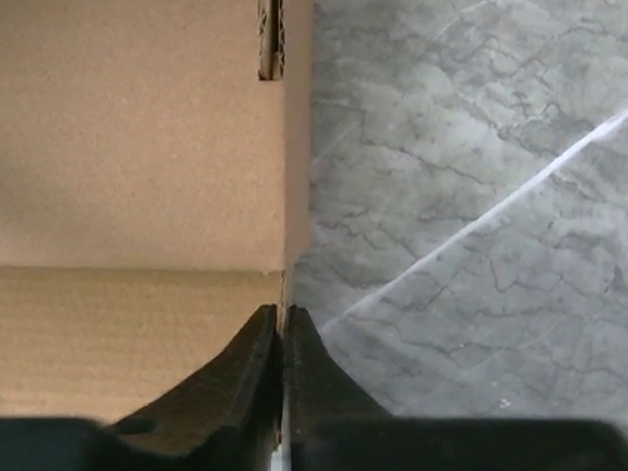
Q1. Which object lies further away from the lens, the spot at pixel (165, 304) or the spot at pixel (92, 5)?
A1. the spot at pixel (165, 304)

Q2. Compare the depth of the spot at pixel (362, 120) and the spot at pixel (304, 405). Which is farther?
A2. the spot at pixel (362, 120)

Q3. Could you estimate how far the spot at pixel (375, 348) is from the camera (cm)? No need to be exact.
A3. about 17 cm

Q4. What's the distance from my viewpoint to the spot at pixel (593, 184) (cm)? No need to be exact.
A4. about 16 cm

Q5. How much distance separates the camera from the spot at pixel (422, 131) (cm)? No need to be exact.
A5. about 16 cm

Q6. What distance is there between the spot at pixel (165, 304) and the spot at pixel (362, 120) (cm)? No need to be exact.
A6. about 8 cm

